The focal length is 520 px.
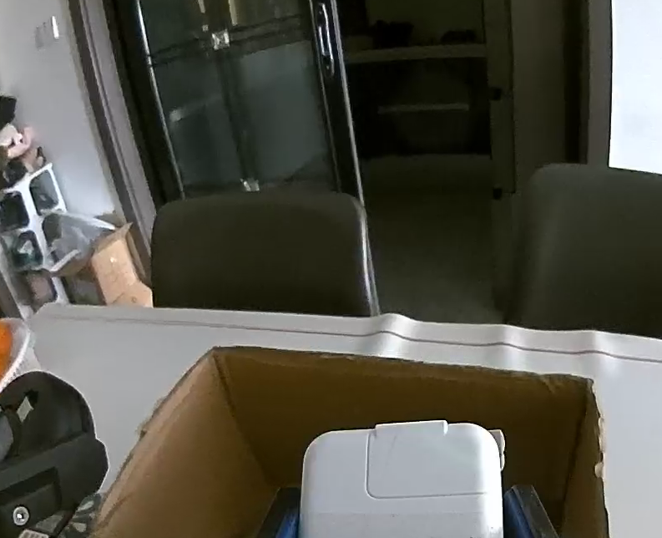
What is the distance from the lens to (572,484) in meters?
0.249

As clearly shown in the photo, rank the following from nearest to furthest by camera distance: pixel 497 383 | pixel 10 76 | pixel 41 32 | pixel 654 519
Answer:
1. pixel 497 383
2. pixel 654 519
3. pixel 41 32
4. pixel 10 76

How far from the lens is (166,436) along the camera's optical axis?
27.6cm

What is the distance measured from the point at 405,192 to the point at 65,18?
76.47 inches

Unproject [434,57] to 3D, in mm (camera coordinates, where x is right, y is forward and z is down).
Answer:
(566, 2858, -1284)

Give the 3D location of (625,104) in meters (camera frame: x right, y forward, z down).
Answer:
(0.684, 1.060, -0.431)

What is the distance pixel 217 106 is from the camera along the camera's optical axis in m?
1.598

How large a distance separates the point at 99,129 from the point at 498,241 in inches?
56.25

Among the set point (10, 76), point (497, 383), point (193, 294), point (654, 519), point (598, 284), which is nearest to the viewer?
point (497, 383)

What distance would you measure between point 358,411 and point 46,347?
603 millimetres

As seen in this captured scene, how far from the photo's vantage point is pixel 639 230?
0.596 metres

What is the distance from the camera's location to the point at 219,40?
1475mm

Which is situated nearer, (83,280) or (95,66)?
(95,66)

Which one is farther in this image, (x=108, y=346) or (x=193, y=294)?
(x=193, y=294)

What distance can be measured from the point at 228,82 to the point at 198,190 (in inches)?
16.62

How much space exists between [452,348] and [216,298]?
1.174ft

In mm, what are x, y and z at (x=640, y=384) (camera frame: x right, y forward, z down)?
(291, 414, 101)

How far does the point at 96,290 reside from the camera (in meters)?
1.771

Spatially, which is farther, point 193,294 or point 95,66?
point 95,66

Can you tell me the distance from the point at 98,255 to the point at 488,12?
58.15 inches

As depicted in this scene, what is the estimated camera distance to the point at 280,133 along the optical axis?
1571mm

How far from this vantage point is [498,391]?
0.254m

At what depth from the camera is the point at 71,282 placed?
5.929ft
